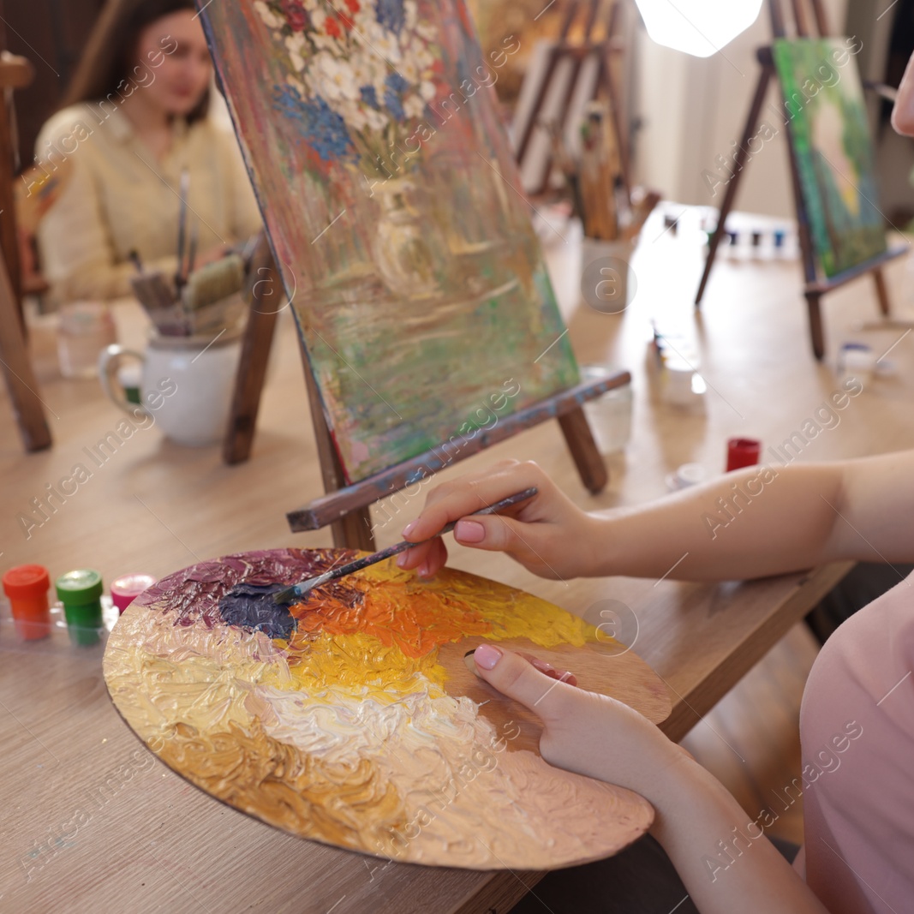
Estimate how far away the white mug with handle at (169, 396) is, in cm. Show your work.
Edges: (98, 368), (237, 368)
Actual span ~ 18.6 cm
Span in the image = 237 - 98 = 139 px
Focal length ~ 1020 px
Distance = focal length * actual span / span in the image = 1020 * 18.6 / 139 = 136.5 cm
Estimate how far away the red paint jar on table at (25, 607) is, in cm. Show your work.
Edges: (22, 565), (38, 639)
Actual span ~ 7.0 cm
Span in the image = sqrt((38 - 22)**2 + (639 - 565)**2) = 76 px
Distance = focal length * actual span / span in the image = 1020 * 7.0 / 76 = 93.9 cm
